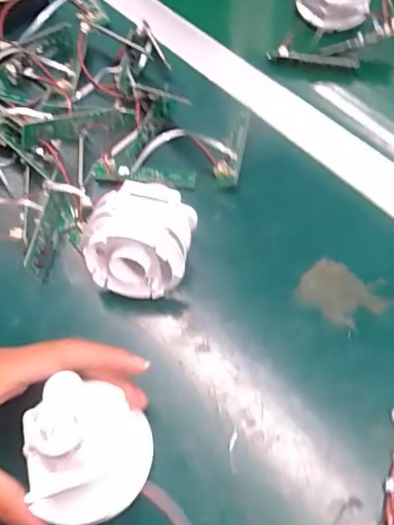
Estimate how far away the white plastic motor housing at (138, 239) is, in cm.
35.6
